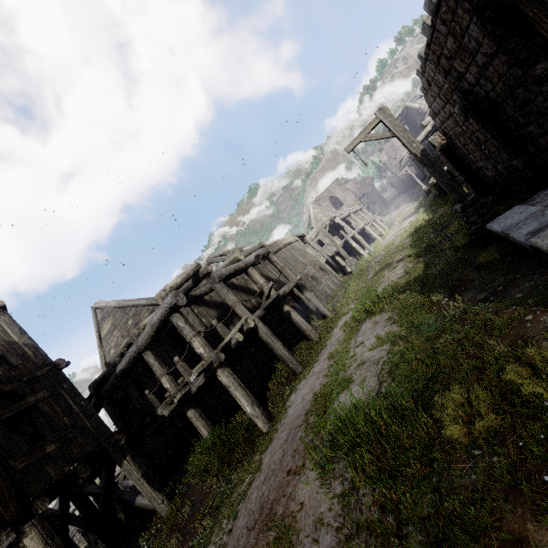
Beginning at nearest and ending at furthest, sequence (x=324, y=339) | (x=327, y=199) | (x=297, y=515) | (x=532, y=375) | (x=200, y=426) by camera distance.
(x=532, y=375) < (x=297, y=515) < (x=200, y=426) < (x=324, y=339) < (x=327, y=199)

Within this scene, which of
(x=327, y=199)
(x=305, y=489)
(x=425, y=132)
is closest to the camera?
(x=305, y=489)

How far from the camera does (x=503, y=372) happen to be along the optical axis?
363 cm

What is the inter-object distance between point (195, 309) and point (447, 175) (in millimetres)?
10182

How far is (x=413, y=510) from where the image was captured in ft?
9.54

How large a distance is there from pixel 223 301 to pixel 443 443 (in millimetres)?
10776

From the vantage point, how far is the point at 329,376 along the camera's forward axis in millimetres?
7141

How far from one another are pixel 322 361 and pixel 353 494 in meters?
4.88

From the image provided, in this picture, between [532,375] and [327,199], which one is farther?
[327,199]

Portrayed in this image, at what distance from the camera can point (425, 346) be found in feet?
17.0

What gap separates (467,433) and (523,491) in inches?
34.1

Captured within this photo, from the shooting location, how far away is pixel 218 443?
25.5 feet

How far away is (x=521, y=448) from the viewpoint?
2713 mm

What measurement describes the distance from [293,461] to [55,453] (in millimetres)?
6401

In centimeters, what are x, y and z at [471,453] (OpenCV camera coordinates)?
(222, 202, 308)

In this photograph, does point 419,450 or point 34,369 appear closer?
point 419,450

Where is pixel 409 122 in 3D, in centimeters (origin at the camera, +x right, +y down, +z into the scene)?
(1958, -2193, 3953)

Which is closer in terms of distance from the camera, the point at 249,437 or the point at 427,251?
the point at 249,437

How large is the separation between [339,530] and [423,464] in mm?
1230

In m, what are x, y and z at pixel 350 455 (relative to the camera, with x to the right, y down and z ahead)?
(1.05, 2.49, 3.77)

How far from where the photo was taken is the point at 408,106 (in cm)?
3425

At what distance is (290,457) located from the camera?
523 centimetres

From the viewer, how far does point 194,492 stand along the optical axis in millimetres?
7793
